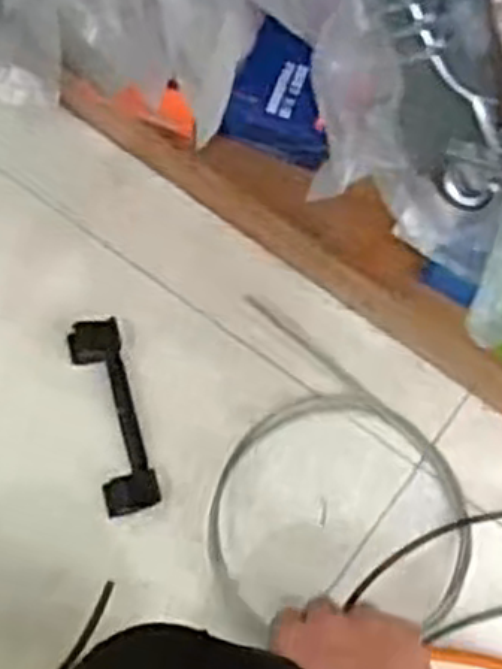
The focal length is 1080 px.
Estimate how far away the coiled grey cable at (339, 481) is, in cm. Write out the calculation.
Opposite edges: (262, 299), (262, 642)
Physical span ≈ 22.3 cm
Span in pixels = 642 - 299 = 343 px
Depth = focal length * physical span / span in pixels = 1080 * 22.3 / 343 = 70.2 cm
